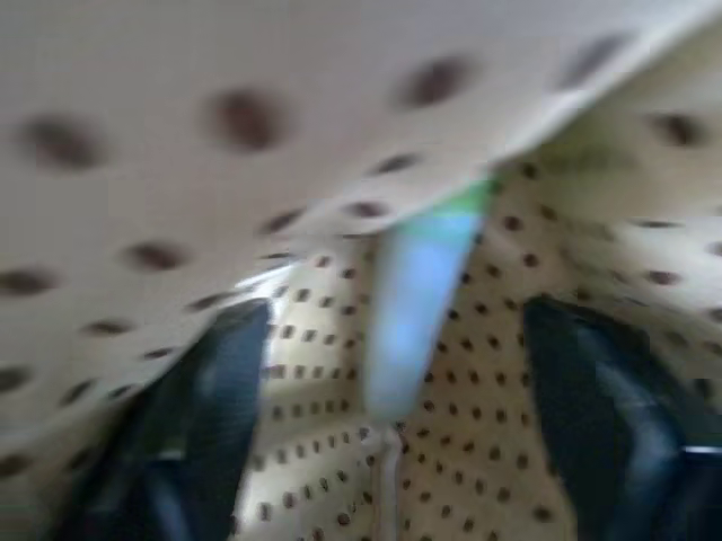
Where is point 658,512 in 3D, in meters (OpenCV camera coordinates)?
(0.042, 0.034, 0.061)

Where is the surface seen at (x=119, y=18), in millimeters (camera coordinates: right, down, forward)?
(-17, -18, 32)

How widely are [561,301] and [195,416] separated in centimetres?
7.5

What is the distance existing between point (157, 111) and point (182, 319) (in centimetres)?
3.1

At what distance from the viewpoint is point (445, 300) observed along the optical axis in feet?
0.370

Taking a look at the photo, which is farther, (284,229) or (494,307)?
(494,307)

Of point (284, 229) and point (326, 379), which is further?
point (326, 379)

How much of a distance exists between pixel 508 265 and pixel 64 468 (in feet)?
0.304

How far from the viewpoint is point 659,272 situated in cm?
7.2

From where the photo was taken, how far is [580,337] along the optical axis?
0.078 meters

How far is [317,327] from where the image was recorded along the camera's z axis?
0.417 ft

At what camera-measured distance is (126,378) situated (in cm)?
6.6

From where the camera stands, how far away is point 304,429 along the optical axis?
132 millimetres

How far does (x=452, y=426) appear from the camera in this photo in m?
0.127

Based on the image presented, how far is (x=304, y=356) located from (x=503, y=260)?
6.2cm

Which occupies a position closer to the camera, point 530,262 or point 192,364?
point 192,364

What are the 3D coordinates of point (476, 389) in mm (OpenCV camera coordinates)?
(33, 32, 121)

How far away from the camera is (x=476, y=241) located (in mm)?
107

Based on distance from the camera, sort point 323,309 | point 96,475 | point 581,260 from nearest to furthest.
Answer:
point 96,475 < point 581,260 < point 323,309

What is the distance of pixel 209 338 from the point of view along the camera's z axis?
7.6cm

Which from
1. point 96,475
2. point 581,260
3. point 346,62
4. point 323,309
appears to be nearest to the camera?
point 346,62

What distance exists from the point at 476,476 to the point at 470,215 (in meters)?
0.072

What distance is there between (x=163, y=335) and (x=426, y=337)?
72mm
